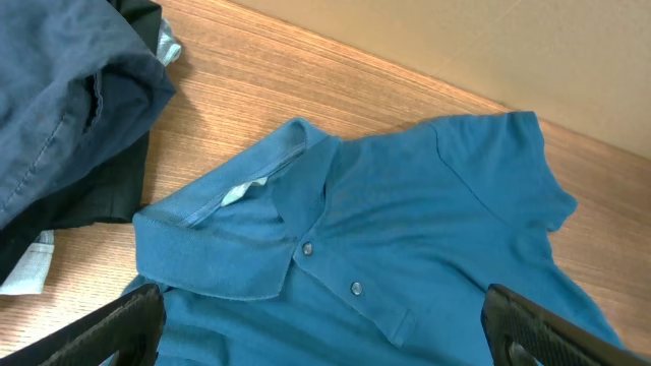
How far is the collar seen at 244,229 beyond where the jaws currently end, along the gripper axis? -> around 17.3 centimetres
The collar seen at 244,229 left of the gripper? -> yep
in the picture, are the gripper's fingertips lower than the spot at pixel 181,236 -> yep
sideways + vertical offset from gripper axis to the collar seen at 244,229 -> left: 7.1 centimetres, down: 9.2 centimetres
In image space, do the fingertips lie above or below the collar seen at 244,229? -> below
